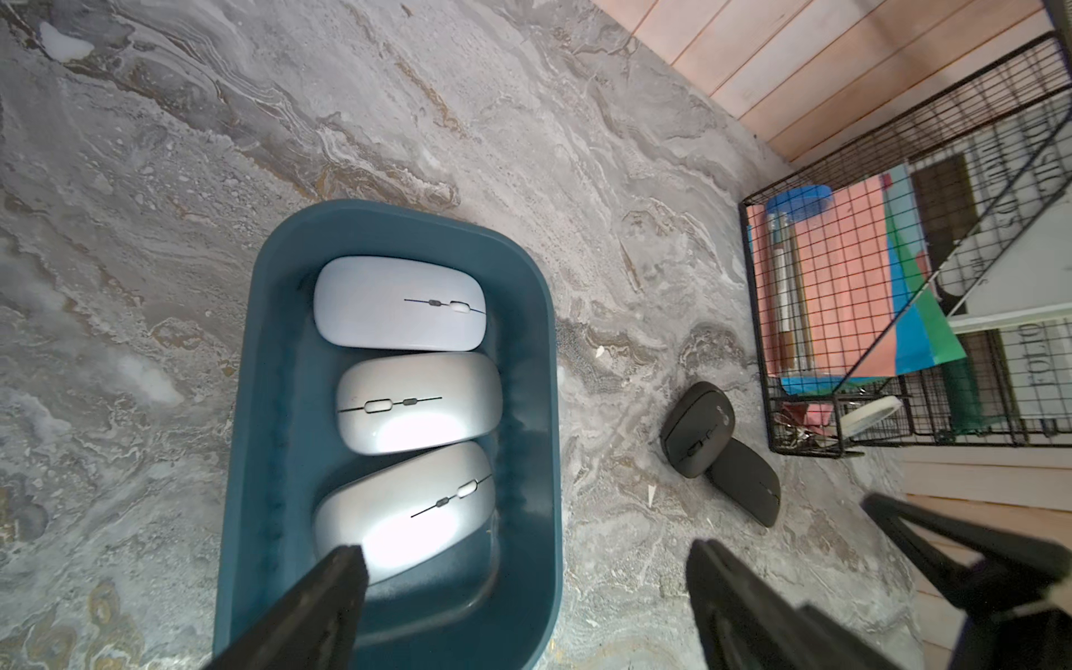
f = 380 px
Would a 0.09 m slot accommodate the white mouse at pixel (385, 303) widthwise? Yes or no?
Yes.
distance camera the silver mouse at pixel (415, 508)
About 0.226 m.
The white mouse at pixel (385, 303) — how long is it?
About 0.109 m.
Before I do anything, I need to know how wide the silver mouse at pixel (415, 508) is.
About 0.057 m.
